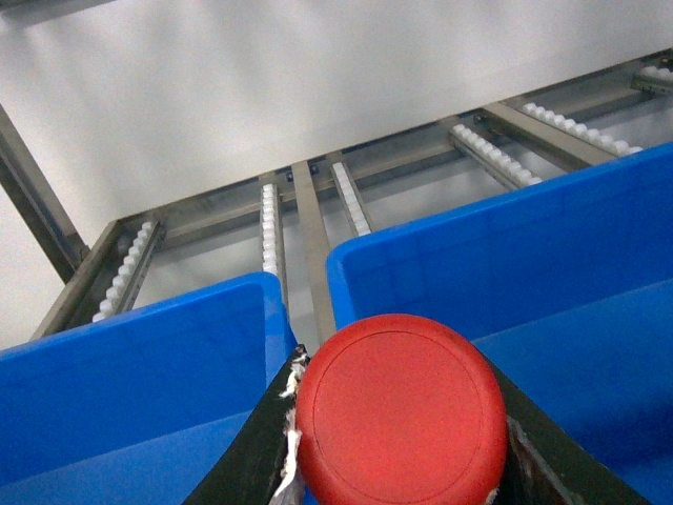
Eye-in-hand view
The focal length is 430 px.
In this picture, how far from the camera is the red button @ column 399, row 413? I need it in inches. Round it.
3 inches.

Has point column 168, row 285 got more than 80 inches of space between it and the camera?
No.

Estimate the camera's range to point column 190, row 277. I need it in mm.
1053 millimeters.

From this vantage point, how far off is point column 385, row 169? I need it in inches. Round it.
39 inches.

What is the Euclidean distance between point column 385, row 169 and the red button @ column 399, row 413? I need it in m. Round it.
0.95 meters.

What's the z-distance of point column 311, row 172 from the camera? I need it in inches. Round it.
38 inches.

